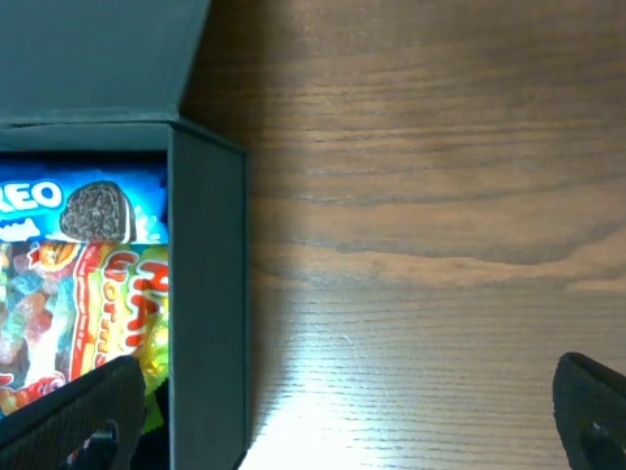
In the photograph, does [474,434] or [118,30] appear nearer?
[118,30]

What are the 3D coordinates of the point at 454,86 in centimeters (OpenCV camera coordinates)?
(7.7, -8.0, 22.3)

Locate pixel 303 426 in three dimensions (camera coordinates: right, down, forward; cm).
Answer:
(-0.5, 11.2, 24.9)

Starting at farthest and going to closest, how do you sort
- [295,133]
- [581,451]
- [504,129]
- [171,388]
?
[295,133] > [504,129] > [171,388] > [581,451]

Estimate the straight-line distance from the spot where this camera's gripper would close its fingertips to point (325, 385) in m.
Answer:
0.159

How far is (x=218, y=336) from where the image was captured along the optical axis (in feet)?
0.700

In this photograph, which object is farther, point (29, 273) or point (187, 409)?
point (29, 273)

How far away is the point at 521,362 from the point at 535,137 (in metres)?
0.121

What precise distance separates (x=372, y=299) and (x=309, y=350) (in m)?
0.047

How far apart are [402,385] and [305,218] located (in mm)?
109

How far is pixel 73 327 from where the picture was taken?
0.242 meters

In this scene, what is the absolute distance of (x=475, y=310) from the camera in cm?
22.6

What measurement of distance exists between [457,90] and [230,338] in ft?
0.590

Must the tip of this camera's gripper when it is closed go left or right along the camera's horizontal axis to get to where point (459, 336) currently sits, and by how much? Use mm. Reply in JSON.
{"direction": "right", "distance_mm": 74}

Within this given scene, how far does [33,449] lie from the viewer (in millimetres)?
66

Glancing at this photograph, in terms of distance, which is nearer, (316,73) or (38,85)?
(38,85)

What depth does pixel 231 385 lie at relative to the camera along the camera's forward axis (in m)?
0.230

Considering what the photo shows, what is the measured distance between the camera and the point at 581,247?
0.213m

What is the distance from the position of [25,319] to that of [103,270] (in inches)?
2.40

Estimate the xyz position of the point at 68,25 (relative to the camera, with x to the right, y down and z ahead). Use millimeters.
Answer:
(-108, -93, 193)

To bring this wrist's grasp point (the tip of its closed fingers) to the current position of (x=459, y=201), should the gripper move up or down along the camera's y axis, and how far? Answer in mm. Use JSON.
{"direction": "up", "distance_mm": 52}

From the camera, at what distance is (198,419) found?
19.5 centimetres

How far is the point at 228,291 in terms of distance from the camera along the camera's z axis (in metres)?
0.225

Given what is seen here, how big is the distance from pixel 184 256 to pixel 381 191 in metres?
0.110

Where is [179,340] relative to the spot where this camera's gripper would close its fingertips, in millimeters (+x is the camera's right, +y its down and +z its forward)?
(-61, 9, 83)

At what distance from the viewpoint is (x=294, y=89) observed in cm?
24.1

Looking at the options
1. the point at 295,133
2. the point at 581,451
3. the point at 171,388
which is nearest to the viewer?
the point at 581,451
